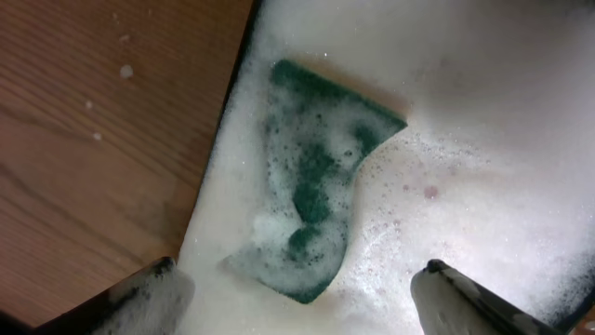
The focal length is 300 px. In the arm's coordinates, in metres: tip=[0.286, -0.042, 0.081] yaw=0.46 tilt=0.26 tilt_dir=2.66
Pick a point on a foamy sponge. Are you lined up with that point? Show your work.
Foamy sponge: at (327, 126)
Spot straight below the gripper: (320, 195)
Gap right in the image ≈ 0.003 m
Gap up in the image ≈ 0.038 m
Image right, in the arm's axes = (cos(yaw), sin(yaw)) = (cos(0.46), sin(0.46)) = (0.896, 0.444)
Image up, in the arm's axes = (-sin(yaw), cos(yaw)) = (-0.444, 0.896)
Move = gap right × image right + gap up × image up = 0.003 × (0.896, 0.444) + 0.038 × (-0.444, 0.896) = (-0.014, 0.035) m
New position = tip + move = (0.286, -0.042) + (-0.014, 0.035) = (0.272, -0.007) m
Distance to move = √((-0.014)² + 0.035²) = 0.038 m
Lined up (within 0.02 m)? 0.038 ≥ 0.02, so no
